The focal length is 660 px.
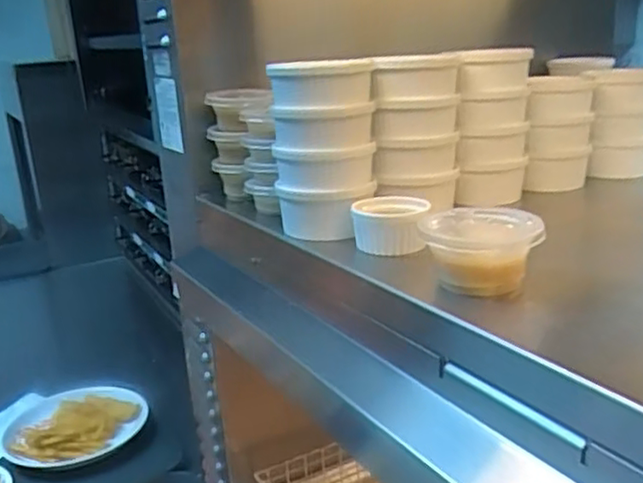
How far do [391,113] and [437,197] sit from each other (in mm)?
79

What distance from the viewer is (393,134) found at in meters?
0.541

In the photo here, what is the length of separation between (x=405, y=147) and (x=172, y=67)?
27.5 cm

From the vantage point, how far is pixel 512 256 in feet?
1.253

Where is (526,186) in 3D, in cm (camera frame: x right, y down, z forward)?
(19.0, -5.1, 61.6)

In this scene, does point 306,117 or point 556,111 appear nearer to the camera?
point 306,117

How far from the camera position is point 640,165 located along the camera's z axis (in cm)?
67.6

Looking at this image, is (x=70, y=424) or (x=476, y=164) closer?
(x=476, y=164)

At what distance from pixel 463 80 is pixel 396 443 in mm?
309

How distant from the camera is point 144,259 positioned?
1.585 m

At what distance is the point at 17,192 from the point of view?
6.902 feet

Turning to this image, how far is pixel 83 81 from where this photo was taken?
1.608m

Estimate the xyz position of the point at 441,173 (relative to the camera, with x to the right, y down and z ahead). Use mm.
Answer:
(98, -55, 543)

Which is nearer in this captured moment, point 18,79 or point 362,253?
point 362,253

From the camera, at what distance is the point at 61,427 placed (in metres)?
1.021

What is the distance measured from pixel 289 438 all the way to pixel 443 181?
0.417m

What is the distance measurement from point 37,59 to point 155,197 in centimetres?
72.1

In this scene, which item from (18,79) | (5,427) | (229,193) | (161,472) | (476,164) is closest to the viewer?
(476,164)

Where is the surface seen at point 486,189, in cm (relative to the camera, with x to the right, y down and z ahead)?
(14.9, -4.7, 60.1)

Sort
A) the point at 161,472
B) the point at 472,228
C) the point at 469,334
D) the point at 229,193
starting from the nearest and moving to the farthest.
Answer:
the point at 469,334
the point at 472,228
the point at 229,193
the point at 161,472

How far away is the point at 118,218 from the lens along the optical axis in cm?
168.7

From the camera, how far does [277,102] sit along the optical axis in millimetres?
513

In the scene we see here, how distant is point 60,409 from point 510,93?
854mm
